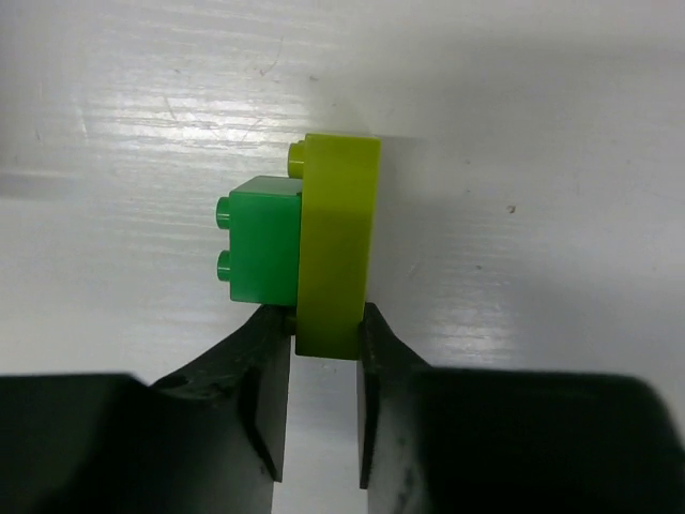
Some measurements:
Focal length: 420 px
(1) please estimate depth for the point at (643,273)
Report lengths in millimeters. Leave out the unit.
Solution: 150
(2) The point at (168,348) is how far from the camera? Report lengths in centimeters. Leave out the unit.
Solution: 16.1
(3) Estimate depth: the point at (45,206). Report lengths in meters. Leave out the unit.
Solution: 0.145
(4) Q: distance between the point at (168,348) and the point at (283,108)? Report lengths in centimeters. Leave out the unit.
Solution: 9.9
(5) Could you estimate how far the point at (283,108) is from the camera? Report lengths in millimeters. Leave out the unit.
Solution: 135
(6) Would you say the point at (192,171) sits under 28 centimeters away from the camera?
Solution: yes
